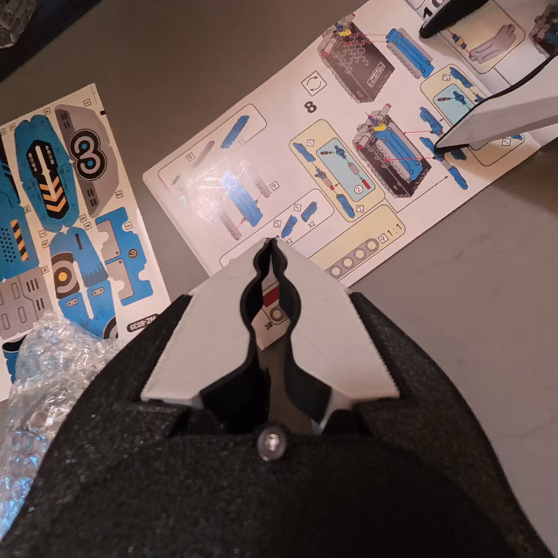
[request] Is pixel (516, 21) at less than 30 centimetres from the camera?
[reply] yes
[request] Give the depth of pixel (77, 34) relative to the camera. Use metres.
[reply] 0.169 metres
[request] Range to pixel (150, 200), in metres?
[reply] 0.163 metres
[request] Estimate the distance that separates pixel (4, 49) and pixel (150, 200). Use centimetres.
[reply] 13.0 centimetres
